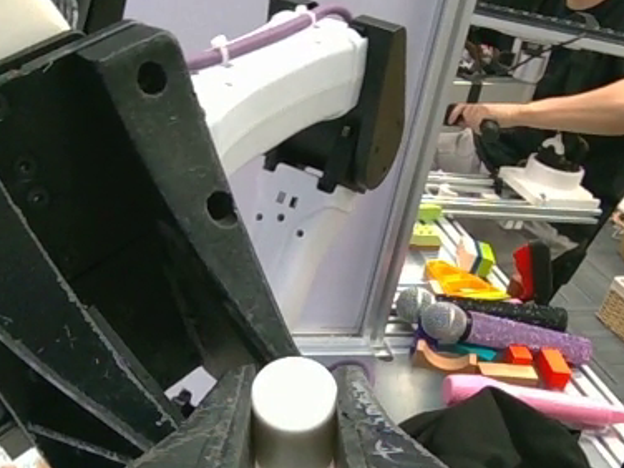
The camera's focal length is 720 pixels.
distance from camera to the surface at (412,284)? Roughly is fine.
=> about 108 centimeters
Estimate the distance from the camera to the surface at (72,0). Roughly is fine.
=> about 23 centimeters
quick check: the surface at (586,445) or the surface at (480,188) closer to cam?
=> the surface at (586,445)
Identify the one closer to the camera: the surface at (606,141) or the surface at (241,151).
=> the surface at (241,151)
